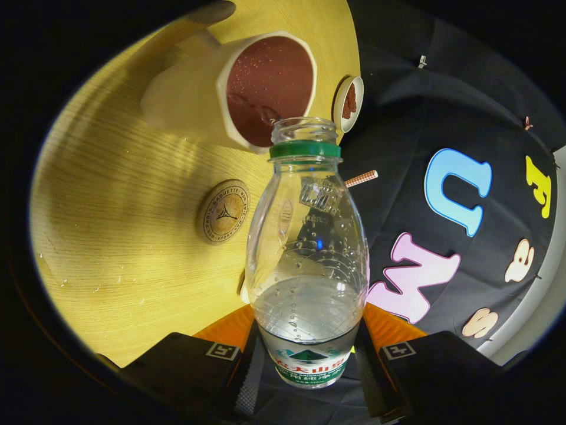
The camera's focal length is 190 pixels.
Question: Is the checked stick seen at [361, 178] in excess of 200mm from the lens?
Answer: Yep.

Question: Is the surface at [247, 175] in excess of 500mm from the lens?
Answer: Nope.

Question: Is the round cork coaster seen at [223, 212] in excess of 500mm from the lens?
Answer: Nope.

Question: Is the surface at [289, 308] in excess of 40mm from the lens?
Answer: Yep.

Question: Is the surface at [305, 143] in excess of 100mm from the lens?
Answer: Nope.

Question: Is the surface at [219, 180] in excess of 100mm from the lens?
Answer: Yep.

